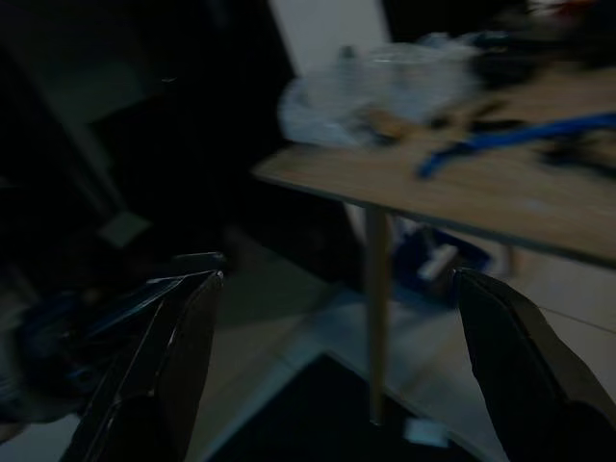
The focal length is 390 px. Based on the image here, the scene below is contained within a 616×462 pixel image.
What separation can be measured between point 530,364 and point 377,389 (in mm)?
844

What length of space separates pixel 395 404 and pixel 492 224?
80.1cm

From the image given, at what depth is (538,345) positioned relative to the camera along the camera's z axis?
72 millimetres

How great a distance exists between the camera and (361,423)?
0.959m

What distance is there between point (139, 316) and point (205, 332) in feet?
0.327

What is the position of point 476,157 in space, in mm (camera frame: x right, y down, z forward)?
(179, -70, 410)

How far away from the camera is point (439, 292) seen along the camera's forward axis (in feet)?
3.845

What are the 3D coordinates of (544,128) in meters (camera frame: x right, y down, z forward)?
(0.232, -0.093, 0.381)

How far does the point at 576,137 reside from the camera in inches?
13.95

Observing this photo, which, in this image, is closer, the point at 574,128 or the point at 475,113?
the point at 574,128

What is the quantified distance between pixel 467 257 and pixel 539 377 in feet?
4.109

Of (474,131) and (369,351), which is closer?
(474,131)

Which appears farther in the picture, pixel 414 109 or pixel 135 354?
pixel 414 109

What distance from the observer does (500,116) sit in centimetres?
46.7

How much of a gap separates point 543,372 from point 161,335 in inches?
2.83

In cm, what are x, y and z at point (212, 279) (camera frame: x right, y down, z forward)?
(-2.3, 1.3, 9.5)

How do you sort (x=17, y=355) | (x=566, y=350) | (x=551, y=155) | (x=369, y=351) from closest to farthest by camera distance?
1. (x=566, y=350)
2. (x=17, y=355)
3. (x=551, y=155)
4. (x=369, y=351)

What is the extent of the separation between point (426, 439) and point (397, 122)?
72.9cm

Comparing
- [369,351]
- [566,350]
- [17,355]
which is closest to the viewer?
[566,350]

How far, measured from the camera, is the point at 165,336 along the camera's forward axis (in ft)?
0.253

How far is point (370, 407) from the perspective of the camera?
35.57 inches

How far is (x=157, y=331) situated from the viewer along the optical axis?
0.078 m

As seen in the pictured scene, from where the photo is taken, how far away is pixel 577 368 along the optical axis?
68mm
